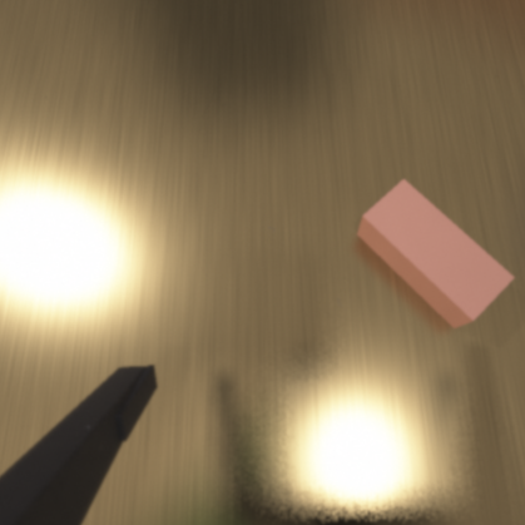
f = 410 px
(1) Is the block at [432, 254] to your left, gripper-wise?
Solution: no
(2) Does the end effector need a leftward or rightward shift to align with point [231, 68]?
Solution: left
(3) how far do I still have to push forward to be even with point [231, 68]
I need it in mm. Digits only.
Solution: 129
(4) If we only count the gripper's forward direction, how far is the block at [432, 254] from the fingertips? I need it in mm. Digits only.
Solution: 51
